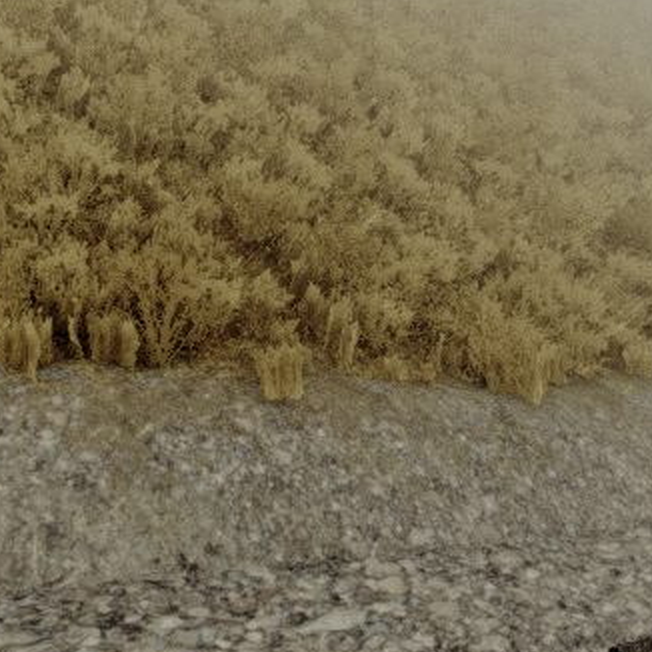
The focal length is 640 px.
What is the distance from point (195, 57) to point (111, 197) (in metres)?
2.41

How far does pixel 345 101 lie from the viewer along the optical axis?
726 cm

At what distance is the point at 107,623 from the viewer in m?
2.54

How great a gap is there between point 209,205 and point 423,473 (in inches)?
104

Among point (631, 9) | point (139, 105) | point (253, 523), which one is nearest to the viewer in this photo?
point (253, 523)

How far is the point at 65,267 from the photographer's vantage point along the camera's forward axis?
153 inches

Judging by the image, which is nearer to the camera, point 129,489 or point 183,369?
point 129,489

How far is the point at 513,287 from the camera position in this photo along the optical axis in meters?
5.70

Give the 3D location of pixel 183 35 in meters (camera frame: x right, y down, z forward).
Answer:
(-1.45, -2.96, 6.01)

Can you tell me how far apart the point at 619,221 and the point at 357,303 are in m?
4.25

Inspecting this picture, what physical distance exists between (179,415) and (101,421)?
0.42m

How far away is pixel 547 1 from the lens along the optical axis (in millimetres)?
15206

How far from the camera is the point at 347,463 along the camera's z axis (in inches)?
146

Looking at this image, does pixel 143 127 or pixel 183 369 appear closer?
pixel 183 369

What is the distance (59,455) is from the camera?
9.57 feet

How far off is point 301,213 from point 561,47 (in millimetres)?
9840

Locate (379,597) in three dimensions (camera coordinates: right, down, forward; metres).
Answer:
(0.20, 1.19, 3.17)

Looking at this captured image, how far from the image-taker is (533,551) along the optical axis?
12.7 ft

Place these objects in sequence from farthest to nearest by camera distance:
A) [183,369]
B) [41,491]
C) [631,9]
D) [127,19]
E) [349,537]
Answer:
1. [631,9]
2. [127,19]
3. [183,369]
4. [349,537]
5. [41,491]

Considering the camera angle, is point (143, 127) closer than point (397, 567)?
No

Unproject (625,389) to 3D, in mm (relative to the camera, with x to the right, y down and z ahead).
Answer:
(2412, 456, 5897)

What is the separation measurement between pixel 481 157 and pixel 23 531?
6691mm

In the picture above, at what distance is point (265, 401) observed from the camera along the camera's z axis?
3780mm
